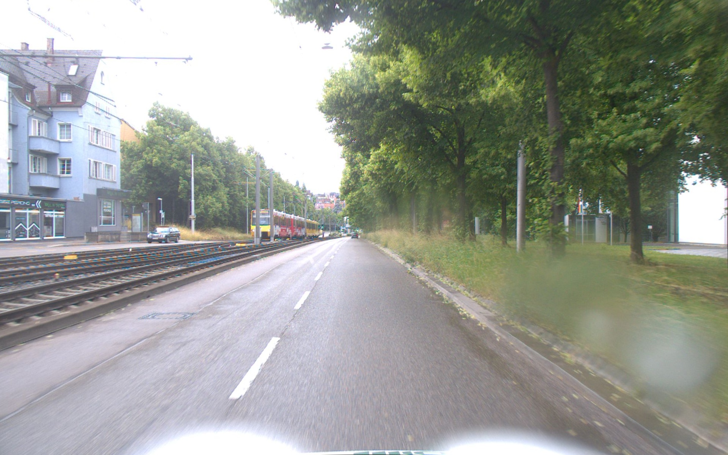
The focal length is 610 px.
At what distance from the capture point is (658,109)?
1920 cm

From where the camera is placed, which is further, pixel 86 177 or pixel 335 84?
pixel 86 177

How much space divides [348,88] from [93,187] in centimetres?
4617

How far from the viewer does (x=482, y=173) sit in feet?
102

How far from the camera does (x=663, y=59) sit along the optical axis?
31.4ft

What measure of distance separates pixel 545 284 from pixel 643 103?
12.6m

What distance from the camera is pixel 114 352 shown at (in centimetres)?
725

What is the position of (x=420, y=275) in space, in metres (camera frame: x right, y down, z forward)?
(1.62, 1.58, 19.75)

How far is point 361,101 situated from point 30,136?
1746 inches

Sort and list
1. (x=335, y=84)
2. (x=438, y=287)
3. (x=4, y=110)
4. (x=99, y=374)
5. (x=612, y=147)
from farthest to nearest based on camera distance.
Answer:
(x=4, y=110) → (x=335, y=84) → (x=612, y=147) → (x=438, y=287) → (x=99, y=374)

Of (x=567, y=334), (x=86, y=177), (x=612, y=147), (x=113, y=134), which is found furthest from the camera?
(x=113, y=134)

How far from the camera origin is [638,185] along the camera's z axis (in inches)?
1022

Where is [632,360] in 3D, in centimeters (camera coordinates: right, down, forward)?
(242, 120, 565)

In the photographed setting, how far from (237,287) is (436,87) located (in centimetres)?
671

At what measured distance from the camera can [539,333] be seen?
8.12m

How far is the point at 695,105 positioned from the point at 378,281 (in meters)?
8.91

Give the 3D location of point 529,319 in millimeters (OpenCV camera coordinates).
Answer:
(2317, 1320, 8914)

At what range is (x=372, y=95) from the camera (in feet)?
64.3

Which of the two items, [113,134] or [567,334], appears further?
[113,134]

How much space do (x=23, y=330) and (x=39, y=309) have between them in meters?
2.35

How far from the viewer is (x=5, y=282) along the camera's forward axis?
47.3 feet

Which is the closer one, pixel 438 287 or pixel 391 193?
pixel 438 287

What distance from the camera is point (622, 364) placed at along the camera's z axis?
5718 mm
